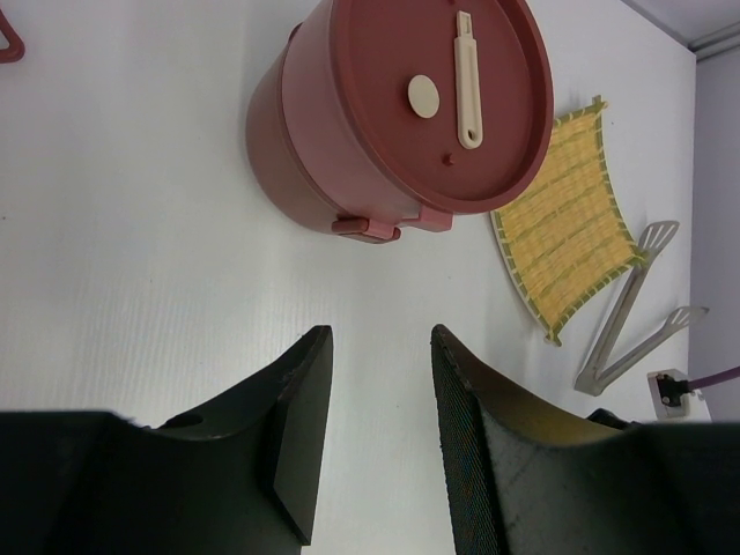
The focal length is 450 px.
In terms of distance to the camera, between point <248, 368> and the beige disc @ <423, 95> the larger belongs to point <248, 368>.
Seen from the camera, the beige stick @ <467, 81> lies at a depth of 23.8 cm.
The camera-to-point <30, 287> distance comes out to 27.0 cm.
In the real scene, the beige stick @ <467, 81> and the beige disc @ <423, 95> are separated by 3.2 cm, point to point.
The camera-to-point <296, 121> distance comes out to 24.0 cm.
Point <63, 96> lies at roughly 27.9 cm from the camera.
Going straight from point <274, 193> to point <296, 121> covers 9.6 cm.
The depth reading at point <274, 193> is 32.7 cm.
